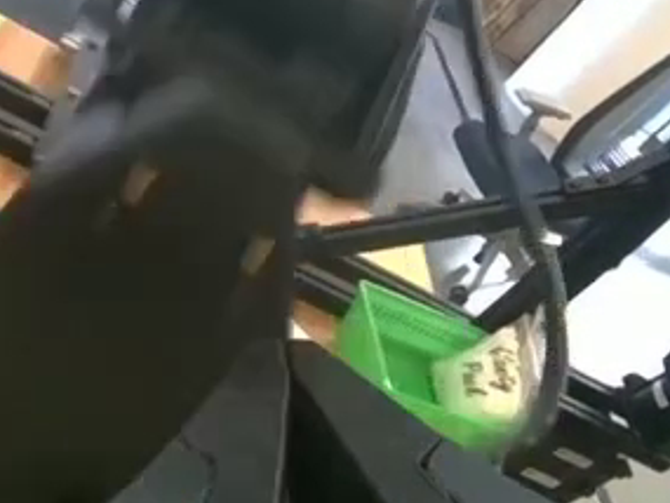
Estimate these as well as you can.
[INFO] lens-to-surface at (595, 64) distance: 4.56 metres
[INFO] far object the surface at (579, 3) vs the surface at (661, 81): the surface at (579, 3)
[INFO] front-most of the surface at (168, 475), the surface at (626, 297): the surface at (168, 475)
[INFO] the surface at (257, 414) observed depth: 0.08 metres
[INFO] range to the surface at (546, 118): 3.06 metres
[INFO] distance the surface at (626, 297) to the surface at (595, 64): 1.51 metres
